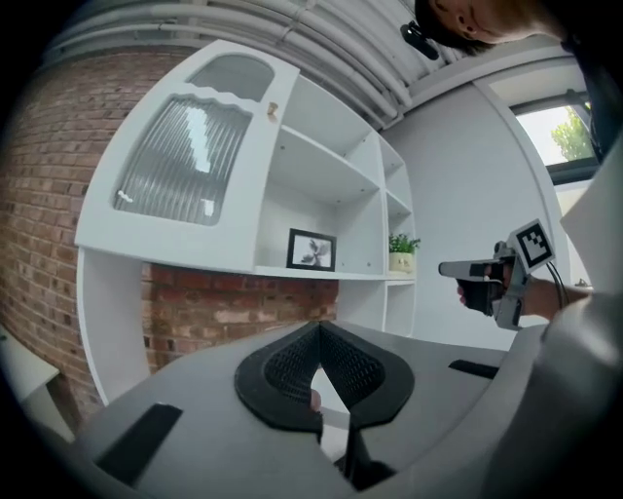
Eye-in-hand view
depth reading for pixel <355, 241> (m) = 0.557
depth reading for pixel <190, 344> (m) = 0.366
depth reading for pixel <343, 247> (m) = 0.612
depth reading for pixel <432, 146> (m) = 0.796
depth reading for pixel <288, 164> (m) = 0.406
